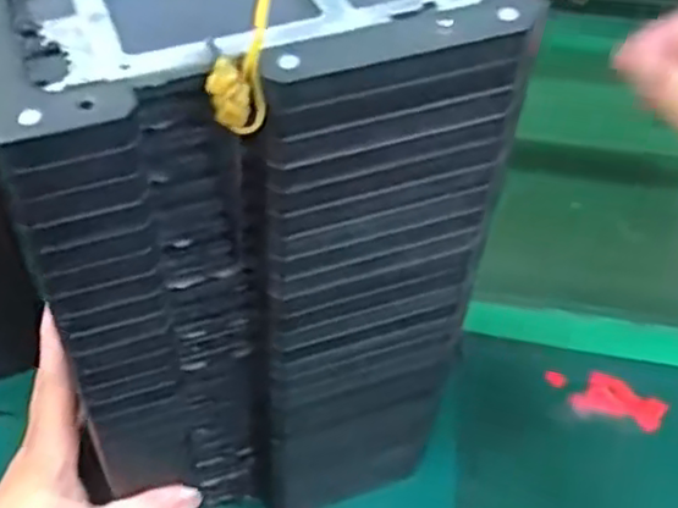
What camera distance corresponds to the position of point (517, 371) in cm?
57.4

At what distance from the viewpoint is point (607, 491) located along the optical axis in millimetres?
518

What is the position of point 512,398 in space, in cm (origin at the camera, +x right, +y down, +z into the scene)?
(11.4, 9.6, 55.8)

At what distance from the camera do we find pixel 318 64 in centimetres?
26.5

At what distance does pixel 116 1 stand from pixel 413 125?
0.114m

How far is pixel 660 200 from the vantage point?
669 millimetres

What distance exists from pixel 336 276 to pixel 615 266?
1.385 ft

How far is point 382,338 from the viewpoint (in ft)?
1.275

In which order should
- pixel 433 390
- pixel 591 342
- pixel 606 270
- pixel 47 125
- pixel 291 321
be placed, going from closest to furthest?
pixel 47 125 < pixel 291 321 < pixel 433 390 < pixel 591 342 < pixel 606 270

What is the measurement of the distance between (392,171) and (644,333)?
375 mm

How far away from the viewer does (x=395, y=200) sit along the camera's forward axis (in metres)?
0.318

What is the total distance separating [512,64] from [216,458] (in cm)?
26.5

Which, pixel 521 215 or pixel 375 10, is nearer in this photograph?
pixel 375 10

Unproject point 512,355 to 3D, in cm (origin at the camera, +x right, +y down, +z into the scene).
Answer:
(11.8, 7.1, 58.3)

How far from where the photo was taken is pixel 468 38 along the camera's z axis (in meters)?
0.275

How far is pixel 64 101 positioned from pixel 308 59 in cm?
7.8

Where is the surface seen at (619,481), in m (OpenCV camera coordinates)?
(0.171, 0.140, 0.522)

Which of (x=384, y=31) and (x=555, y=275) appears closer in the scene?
(x=384, y=31)

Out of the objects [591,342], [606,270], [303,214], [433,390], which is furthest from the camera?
[606,270]

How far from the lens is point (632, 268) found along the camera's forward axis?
69.0cm

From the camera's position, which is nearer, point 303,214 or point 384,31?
point 384,31

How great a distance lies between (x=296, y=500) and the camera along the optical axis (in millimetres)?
478

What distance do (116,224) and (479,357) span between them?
35.9cm
